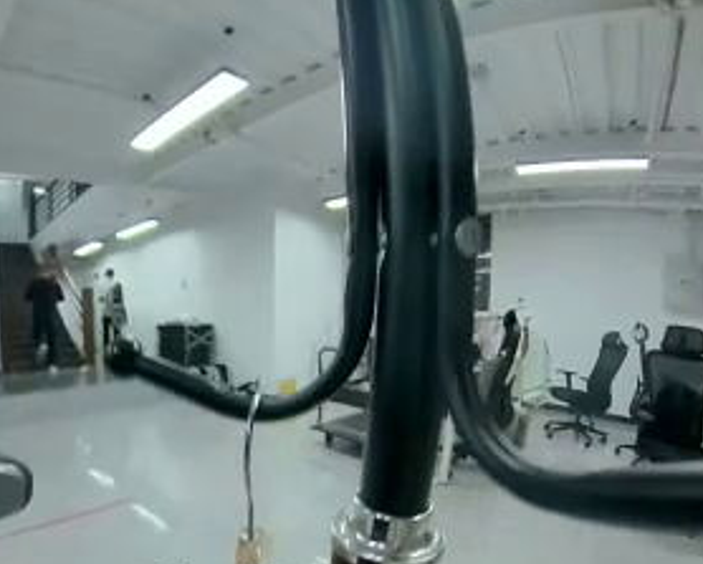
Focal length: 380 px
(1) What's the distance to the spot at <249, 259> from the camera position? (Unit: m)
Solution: Somewhere near 4.71 m.
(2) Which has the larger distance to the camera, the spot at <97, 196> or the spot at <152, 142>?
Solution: My answer is the spot at <97, 196>.
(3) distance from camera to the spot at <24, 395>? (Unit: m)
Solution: 2.96 m from the camera.
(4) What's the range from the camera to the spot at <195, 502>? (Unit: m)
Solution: It's 1.82 m away.
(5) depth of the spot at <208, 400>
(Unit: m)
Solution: Somewhere near 0.16 m.
